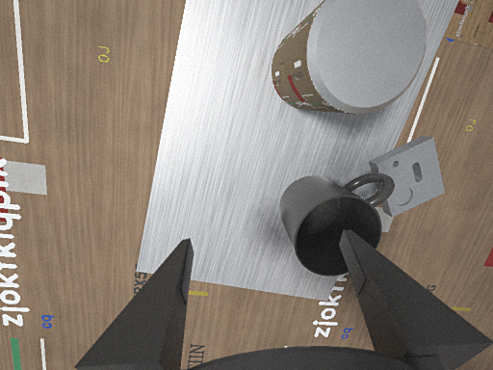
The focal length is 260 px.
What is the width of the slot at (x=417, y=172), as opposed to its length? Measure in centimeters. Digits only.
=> 0.9
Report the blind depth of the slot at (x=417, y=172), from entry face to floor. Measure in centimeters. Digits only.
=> 1.2
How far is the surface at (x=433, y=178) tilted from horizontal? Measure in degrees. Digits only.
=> 0
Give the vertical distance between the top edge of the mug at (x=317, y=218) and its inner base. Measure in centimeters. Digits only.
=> 7.0
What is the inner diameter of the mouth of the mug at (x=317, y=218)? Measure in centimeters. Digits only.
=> 7.7
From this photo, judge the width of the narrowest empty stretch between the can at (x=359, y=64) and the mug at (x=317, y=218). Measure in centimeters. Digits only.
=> 6.7
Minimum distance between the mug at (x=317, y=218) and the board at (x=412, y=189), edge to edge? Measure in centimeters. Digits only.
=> 1.4
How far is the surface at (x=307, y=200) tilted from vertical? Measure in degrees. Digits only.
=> 3
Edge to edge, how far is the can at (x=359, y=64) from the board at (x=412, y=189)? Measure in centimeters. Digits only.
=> 8.4
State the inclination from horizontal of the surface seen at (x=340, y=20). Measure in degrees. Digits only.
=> 0
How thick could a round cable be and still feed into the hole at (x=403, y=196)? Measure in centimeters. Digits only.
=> 2.2
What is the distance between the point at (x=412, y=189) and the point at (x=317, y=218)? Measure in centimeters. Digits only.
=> 11.0
